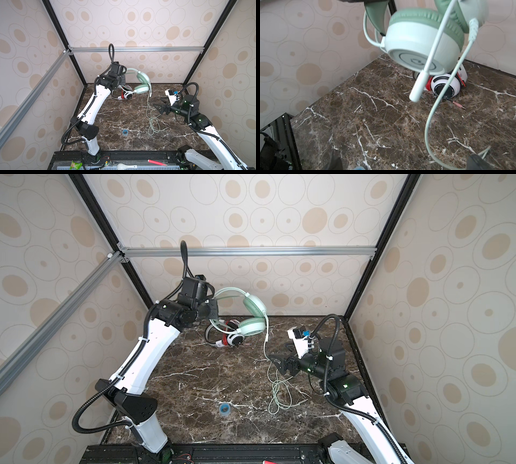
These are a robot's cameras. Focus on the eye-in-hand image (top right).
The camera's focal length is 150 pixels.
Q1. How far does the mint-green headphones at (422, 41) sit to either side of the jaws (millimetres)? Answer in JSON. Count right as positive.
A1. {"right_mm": 21}

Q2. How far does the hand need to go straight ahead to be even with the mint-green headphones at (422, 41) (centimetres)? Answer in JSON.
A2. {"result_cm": 9.5}

